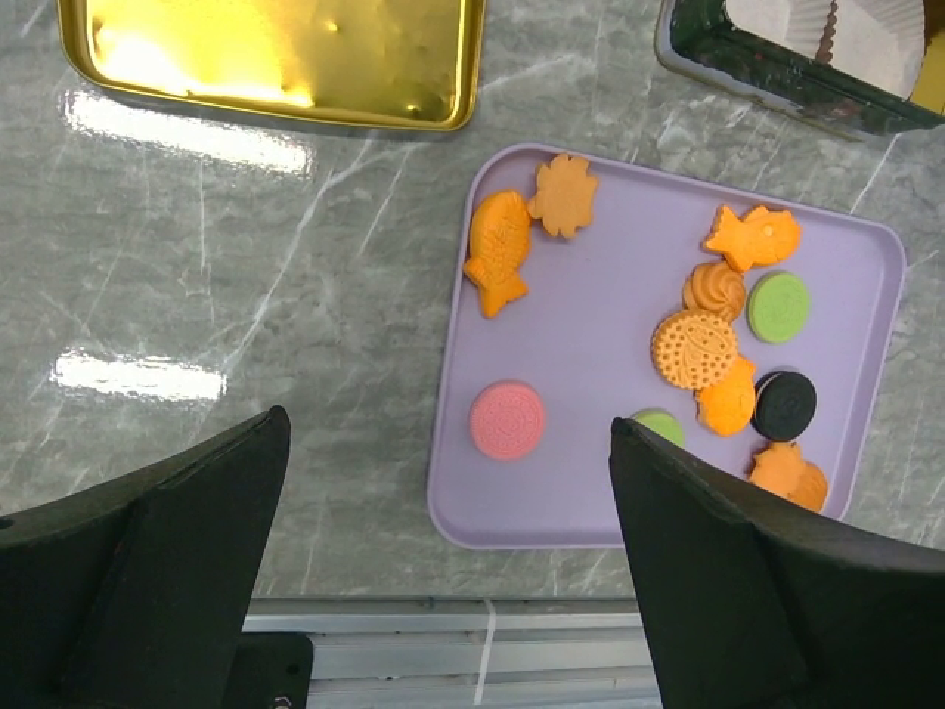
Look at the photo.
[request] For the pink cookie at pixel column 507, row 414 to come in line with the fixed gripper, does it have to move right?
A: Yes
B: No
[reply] B: No
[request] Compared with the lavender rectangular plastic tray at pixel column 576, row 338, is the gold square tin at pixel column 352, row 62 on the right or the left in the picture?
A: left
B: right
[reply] A: left
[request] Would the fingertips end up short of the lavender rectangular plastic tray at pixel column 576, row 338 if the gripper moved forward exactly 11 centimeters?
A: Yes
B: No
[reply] A: Yes
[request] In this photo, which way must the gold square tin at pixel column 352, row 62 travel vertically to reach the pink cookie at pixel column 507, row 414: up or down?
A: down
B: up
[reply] A: down
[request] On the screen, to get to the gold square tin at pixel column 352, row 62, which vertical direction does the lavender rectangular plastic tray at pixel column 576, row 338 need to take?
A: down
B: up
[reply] B: up
